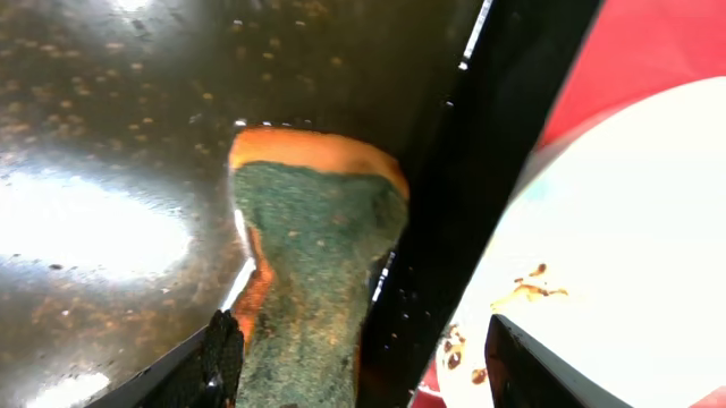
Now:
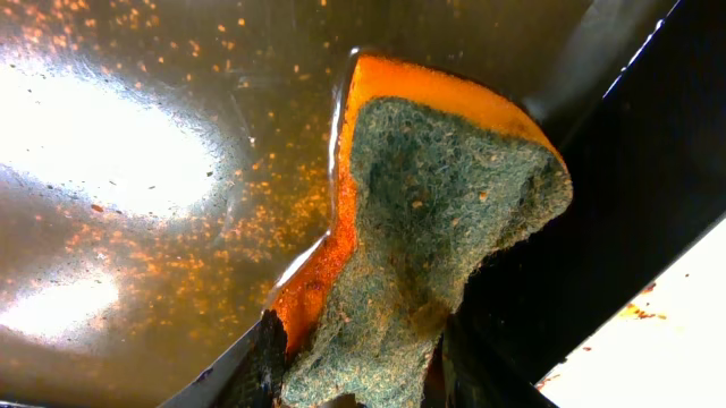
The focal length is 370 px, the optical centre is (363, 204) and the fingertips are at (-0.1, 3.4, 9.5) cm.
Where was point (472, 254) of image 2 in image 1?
[347, 265]
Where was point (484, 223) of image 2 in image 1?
[348, 240]
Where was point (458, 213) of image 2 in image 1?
[321, 236]
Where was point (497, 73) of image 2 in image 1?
[355, 122]
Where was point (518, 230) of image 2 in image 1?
[385, 241]
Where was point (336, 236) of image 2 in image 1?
[260, 269]
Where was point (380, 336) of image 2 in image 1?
[296, 343]
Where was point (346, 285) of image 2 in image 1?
[269, 306]
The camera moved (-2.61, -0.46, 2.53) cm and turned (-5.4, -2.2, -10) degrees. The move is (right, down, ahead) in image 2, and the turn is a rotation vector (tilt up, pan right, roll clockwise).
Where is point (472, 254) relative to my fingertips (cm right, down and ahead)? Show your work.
In image 1: (347, 265)
Lens distortion: small
Without the rotation = (347, 265) rotated by (5.4, 2.2, 10) degrees = (354, 227)
Parallax in x = 354 - 472 = -118 px
Pixels from centre = 354 - 363 = -9 px
Depth = (focal length * move right - pixels from centre * move ahead) / parallax = (370 * (-2.61) - (-9) * 2.53) / (-118) = (-965.7 - (-22.77)) / (-118) = -942.93 / (-118) = 8.0 cm
Right of the camera = (x - centre x) * depth / focal length = (472 - 363) * 8.0 / 370 = 2.4 cm
Down from the camera = (y - centre y) * depth / focal length = (254 - 204) * 8.0 / 370 = 1.1 cm
From the fingertips = (right, down, depth) - fingertips = (2.4, 1.1, 8.0) - (-0.1, 3.4, 9.5) = (2.5, -2.3, -1.5) cm
Between the fingers? no
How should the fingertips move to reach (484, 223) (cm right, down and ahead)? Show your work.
In image 1: (348, 240)
Lens distortion: small
Without the rotation = (348, 240) rotated by (5.4, 2.2, 10) degrees = (359, 203)
Parallax in x = 359 - 484 = -125 px
Pixels from centre = 359 - 363 = -4 px
Depth = (focal length * move right - pixels from centre * move ahead) / parallax = (370 * (-2.61) - (-4) * 2.53) / (-125) = (-965.7 - (-10.12)) / (-125) = -955.58 / (-125) = 7.6 cm
Right of the camera = (x - centre x) * depth / focal length = (484 - 363) * 7.6 / 370 = 2.5 cm
Down from the camera = (y - centre y) * depth / focal length = (223 - 204) * 7.6 / 370 = 0.4 cm
From the fingertips = (right, down, depth) - fingertips = (2.5, 0.4, 7.6) - (-0.1, 3.4, 9.5) = (2.6, -3.0, -1.9) cm
Between the fingers? no
